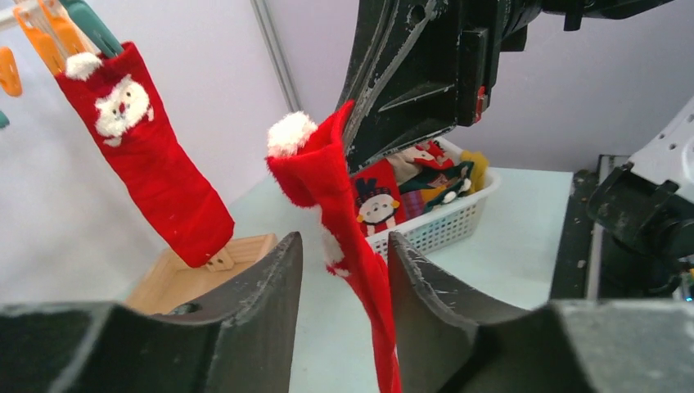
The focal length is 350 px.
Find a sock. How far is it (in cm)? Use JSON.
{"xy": [107, 85], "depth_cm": 28.5}
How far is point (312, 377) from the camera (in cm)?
43.8
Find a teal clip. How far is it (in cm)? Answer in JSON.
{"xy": [83, 15], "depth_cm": 26.7}
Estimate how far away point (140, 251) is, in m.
0.705
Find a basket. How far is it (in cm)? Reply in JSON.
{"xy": [442, 227], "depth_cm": 52.1}
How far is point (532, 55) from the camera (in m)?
0.634
